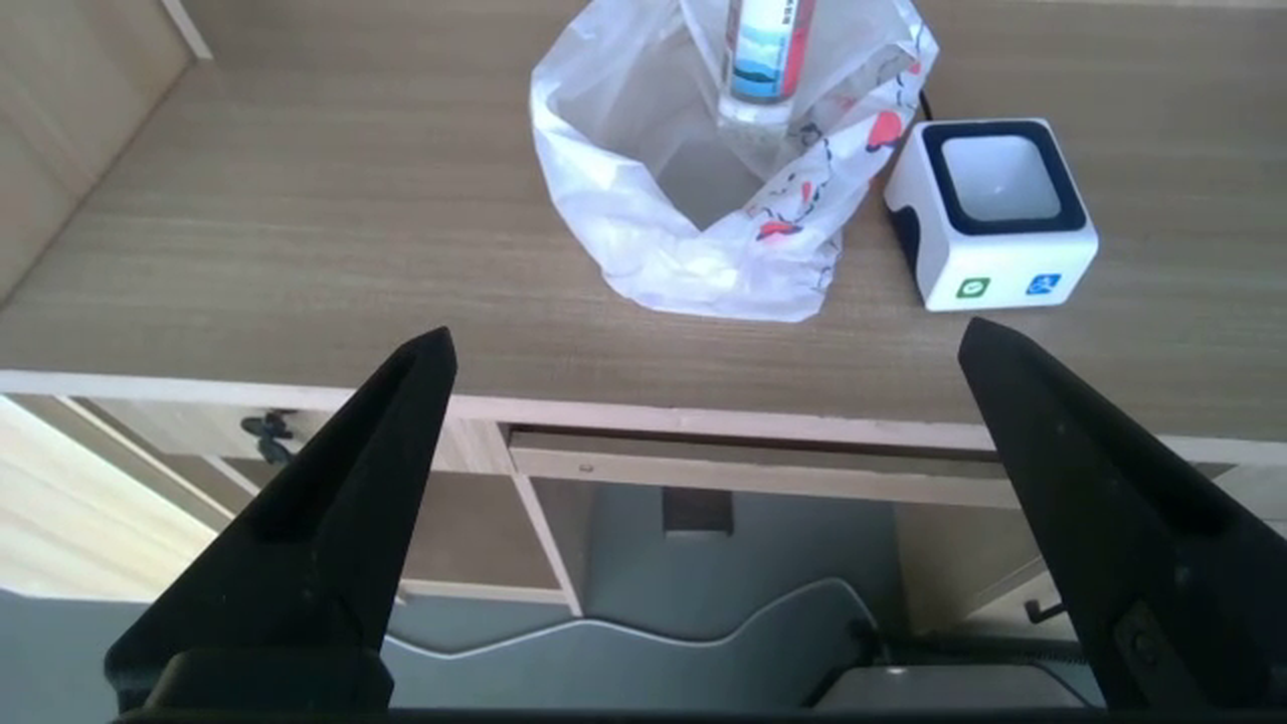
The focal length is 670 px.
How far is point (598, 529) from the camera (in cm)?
106.7
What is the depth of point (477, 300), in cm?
42.6
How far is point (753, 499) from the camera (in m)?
1.10
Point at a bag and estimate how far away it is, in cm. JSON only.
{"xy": [690, 234], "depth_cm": 35.9}
